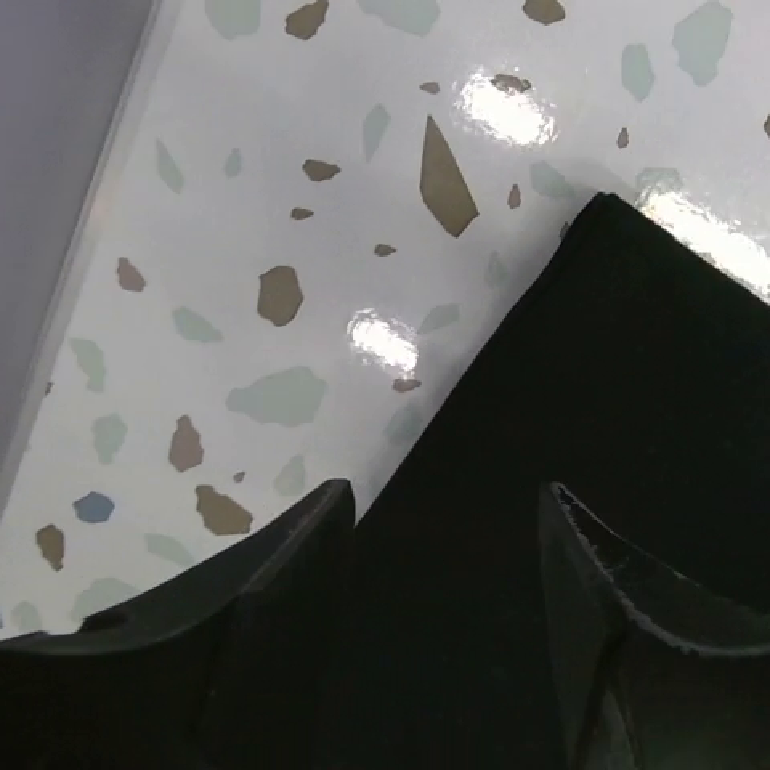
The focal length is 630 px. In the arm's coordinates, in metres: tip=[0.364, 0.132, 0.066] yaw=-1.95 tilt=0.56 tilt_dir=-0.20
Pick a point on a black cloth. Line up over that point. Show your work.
Black cloth: pixel (640, 384)
Going straight down, the gripper lands at: (469, 420)
Gap right in the picture ~ 0.052 m
Gap up in the picture ~ 0.014 m
Picture right, in the arm's axes = (cos(yaw), sin(yaw)) = (cos(-1.95), sin(-1.95)) = (-0.370, -0.929)
Picture up, in the arm's axes = (-sin(yaw), cos(yaw)) = (0.929, -0.370)
Move = gap right * picture right + gap up * picture up = 0.052 * (-0.370, -0.929) + 0.014 * (0.929, -0.370) = (-0.006, -0.053) m
Target = tip + move = (0.364, 0.132) + (-0.006, -0.053) = (0.358, 0.079) m
Length of the move = sqrt((-0.006)**2 + (-0.053)**2) = 0.053 m
Lined up to begin with (within 0.02 m)? 0.053 >= 0.02, so no
